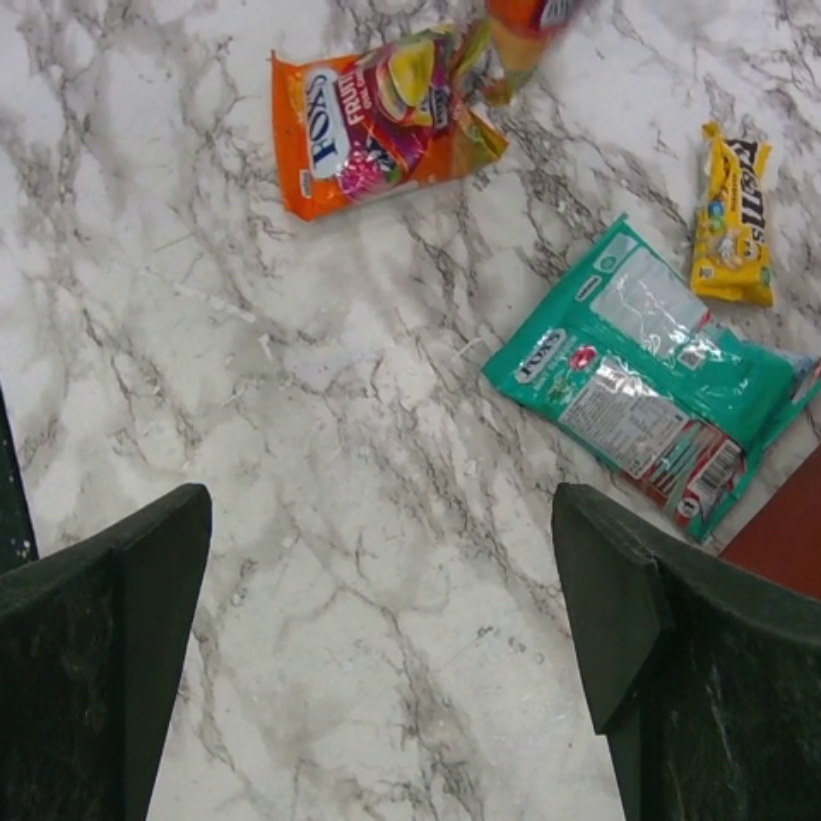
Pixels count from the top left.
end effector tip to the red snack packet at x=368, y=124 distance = 34.8 cm
